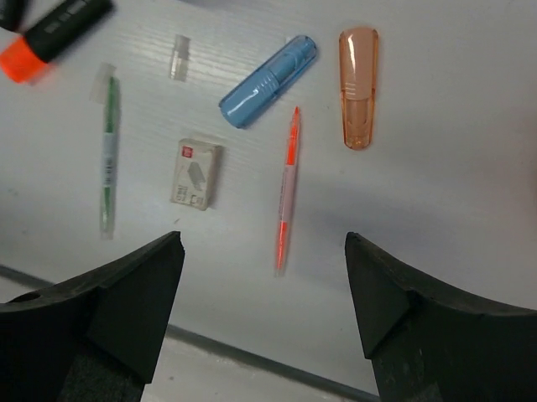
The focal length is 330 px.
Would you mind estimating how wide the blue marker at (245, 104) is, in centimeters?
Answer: It's about 2.5 centimeters across.
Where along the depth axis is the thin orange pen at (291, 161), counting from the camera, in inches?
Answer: The depth is 10.5 inches.
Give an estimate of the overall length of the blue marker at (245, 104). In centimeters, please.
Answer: Around 8.4 centimeters long.
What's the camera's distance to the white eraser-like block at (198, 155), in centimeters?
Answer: About 26.0 centimeters.
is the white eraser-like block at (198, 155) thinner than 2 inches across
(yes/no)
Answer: Yes
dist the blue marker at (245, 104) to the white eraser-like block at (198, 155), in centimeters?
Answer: Straight line: 5.5 centimeters.
